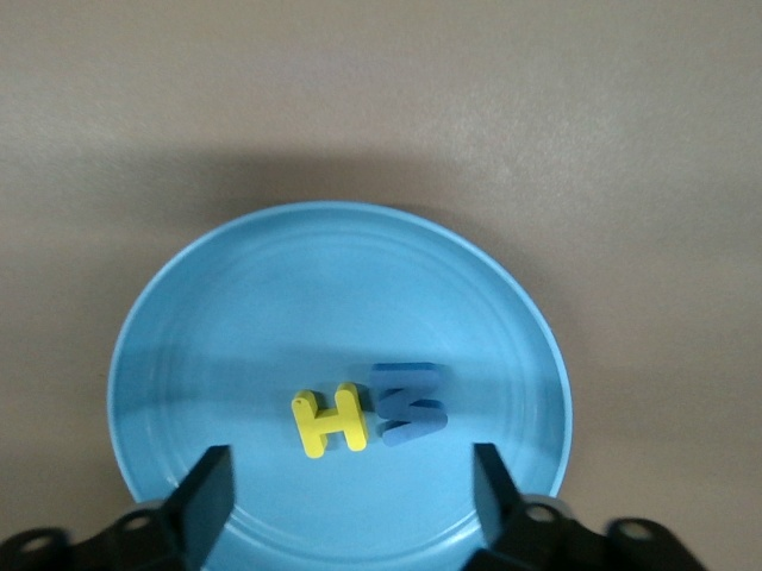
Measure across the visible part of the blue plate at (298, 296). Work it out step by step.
Actual size ≈ 19.2 cm
Edge pixels: (110, 386), (568, 386)
Size in pixels = 568 - 110 = 458 px
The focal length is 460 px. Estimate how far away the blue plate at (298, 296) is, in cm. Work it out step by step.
Depth = focal length * actual size / size in pixels = 460 * 19.2 / 458 = 19.3 cm
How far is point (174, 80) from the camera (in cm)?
19.0
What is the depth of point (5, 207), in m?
0.207
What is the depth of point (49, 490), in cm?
24.1
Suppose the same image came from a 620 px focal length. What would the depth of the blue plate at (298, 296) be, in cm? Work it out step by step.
Depth = focal length * actual size / size in pixels = 620 * 19.2 / 458 = 26.0 cm
